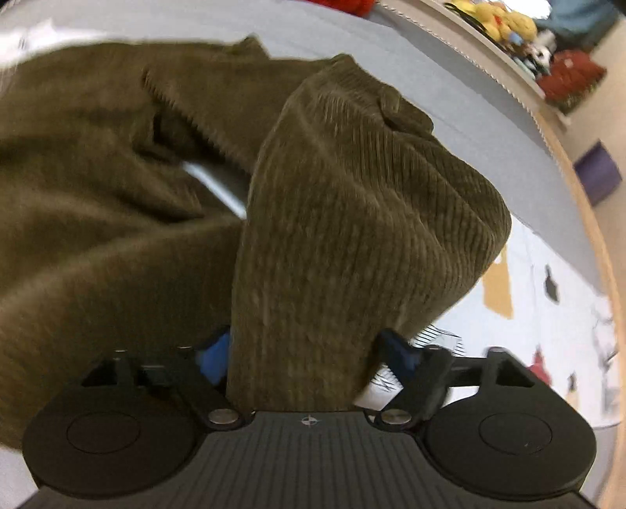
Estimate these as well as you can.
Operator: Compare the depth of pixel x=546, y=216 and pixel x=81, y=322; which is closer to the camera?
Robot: pixel x=81, y=322
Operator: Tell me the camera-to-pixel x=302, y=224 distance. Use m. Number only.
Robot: 0.115
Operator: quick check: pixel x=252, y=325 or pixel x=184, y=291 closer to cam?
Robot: pixel x=252, y=325
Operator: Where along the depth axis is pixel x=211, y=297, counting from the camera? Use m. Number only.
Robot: 0.139
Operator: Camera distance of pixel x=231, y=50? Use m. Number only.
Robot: 0.275
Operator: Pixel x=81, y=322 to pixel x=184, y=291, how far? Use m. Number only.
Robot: 0.060
